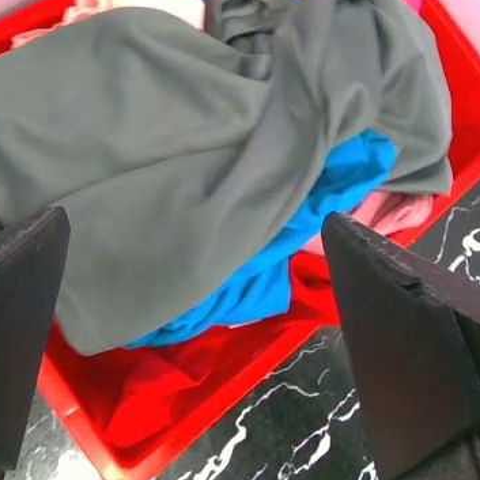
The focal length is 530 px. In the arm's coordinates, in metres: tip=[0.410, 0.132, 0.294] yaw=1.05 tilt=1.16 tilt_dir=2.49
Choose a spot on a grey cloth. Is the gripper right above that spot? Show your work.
Grey cloth: pixel (180, 142)
Going straight down, the gripper lands at: (119, 268)
Offset right in the picture: about 0.025 m
Offset up in the picture: about 0.066 m
Picture right, in the arm's axes = (cos(yaw), sin(yaw)) = (cos(1.05), sin(1.05)) = (0.498, 0.867)
Picture up, in the arm's axes = (-sin(yaw), cos(yaw)) = (-0.867, 0.498)
Move = offset right * picture right + offset up * picture up = 0.025 * (0.498, 0.867) + 0.066 * (-0.867, 0.498) = (-0.045, 0.055) m
Target = tip + move = (0.410, 0.132) + (-0.045, 0.055) = (0.365, 0.187) m
Distance to move = sqrt((-0.045)^2 + 0.055^2) = 0.071 m
Lined up (within 0.02 m)? 0.071 >= 0.02, so no
